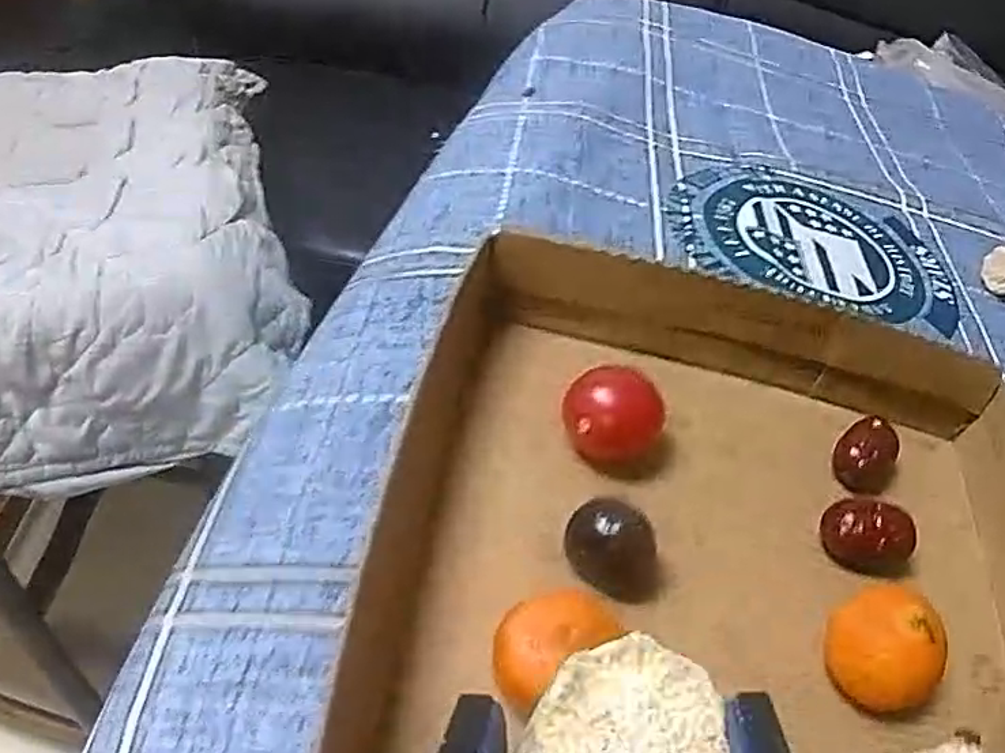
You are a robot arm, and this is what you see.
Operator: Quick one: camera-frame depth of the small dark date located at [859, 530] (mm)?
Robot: 246mm.
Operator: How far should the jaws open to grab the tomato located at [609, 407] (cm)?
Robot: Close to 3.1cm.
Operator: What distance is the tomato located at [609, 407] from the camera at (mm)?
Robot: That's 240mm.
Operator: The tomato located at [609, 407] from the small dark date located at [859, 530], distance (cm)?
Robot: Around 8.4cm.
